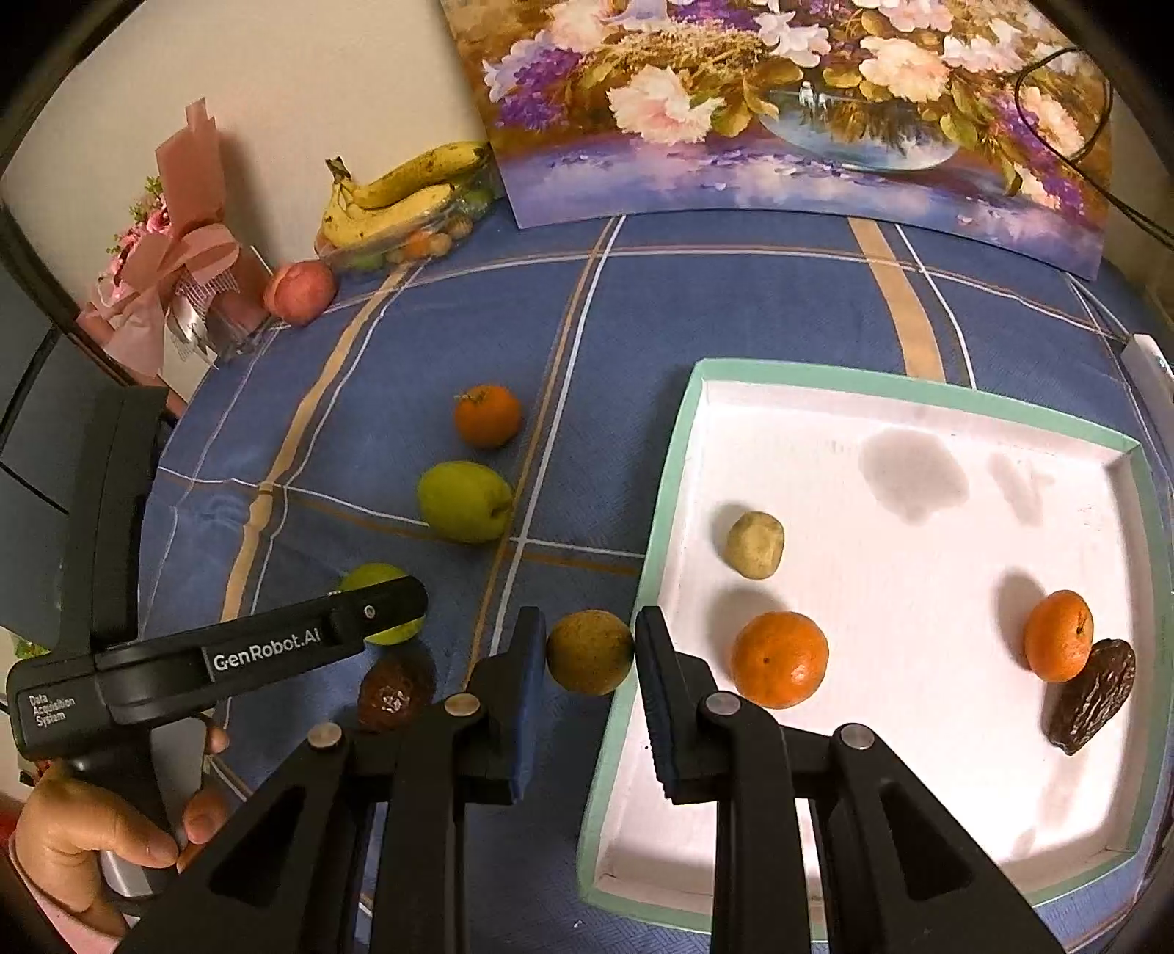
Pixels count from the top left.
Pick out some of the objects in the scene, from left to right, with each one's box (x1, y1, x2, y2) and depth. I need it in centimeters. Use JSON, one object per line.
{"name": "red peach", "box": [263, 260, 337, 327], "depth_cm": 38.3}
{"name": "clear plastic fruit container", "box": [315, 161, 504, 276], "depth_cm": 36.6}
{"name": "yellow banana", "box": [321, 159, 456, 248], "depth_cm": 36.4}
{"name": "yellow banana", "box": [351, 142, 489, 210], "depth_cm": 31.6}
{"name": "small beige longan", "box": [723, 511, 784, 580], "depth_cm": 16.1}

